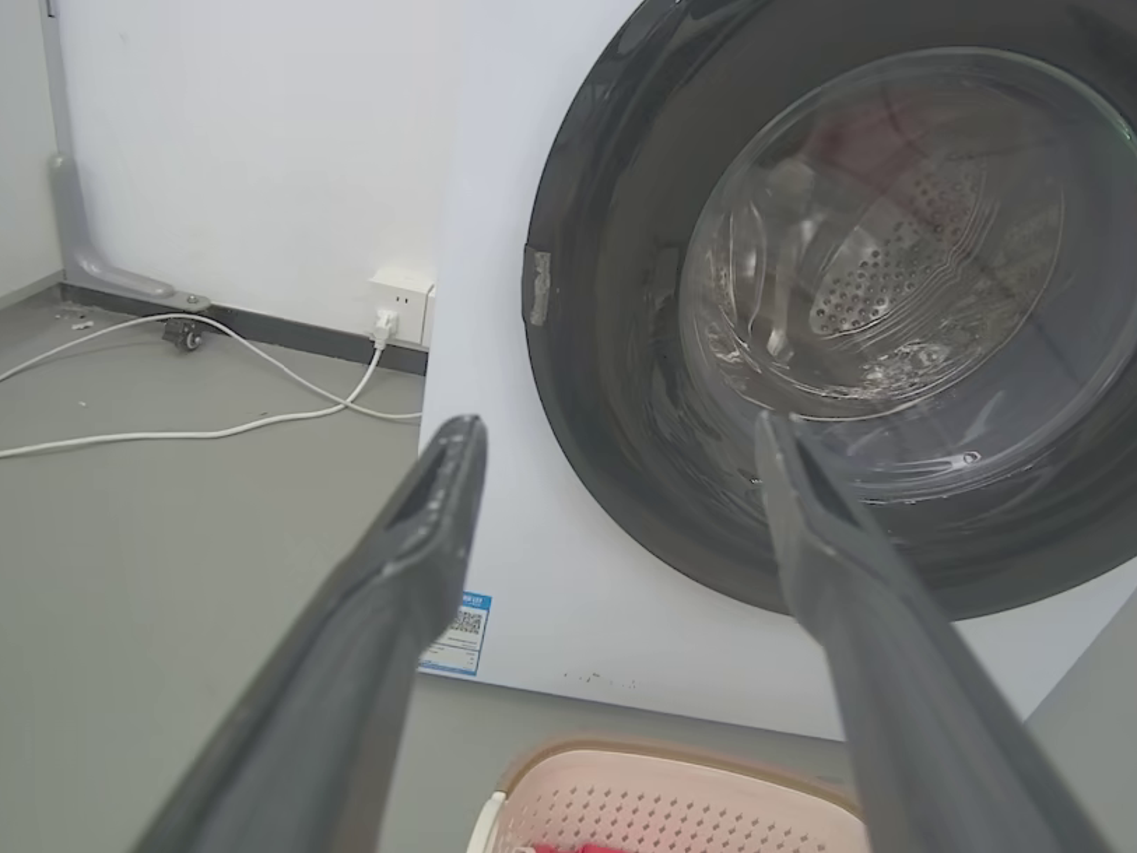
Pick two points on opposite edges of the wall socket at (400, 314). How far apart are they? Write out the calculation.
Real span: about 11.9 cm
Edges: (400, 271), (400, 343)
Apparent span = 343 - 271 = 72 px
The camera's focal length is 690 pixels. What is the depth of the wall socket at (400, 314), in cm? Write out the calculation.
Depth = focal length * real span / apparent span = 690 * 11.9 / 72 = 114.0 cm
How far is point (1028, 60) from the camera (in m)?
0.374
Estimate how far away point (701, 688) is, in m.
0.654
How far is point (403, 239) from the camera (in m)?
1.084
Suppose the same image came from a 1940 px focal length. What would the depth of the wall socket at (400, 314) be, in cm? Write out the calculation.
Depth = focal length * real span / apparent span = 1940 * 11.9 / 72 = 320.6 cm
